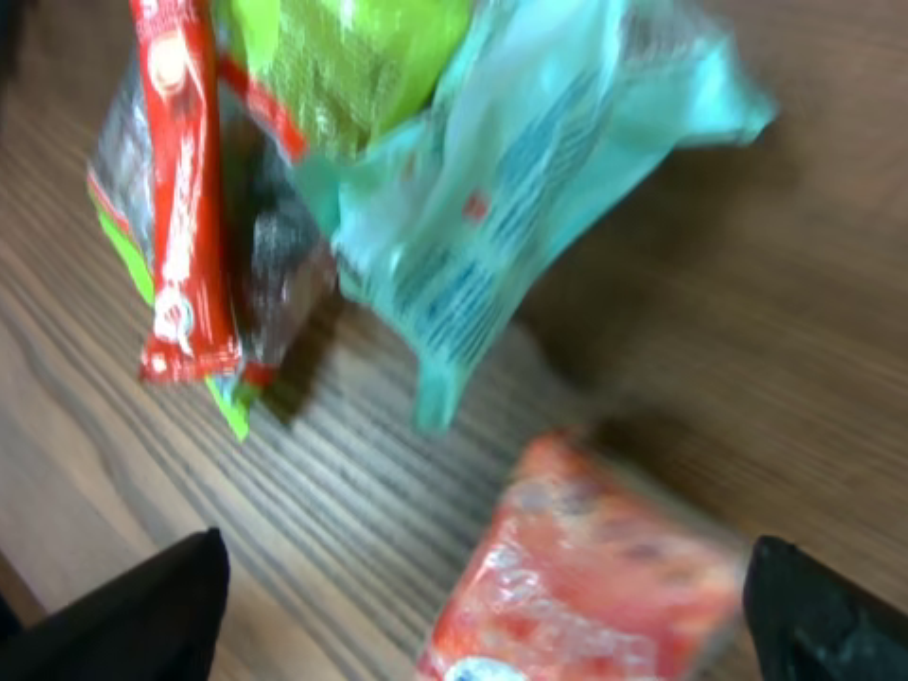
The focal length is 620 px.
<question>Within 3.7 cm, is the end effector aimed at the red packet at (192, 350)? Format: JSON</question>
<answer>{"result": false}</answer>
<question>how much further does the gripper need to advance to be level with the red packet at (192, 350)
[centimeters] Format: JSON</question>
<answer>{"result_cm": 9.4}</answer>
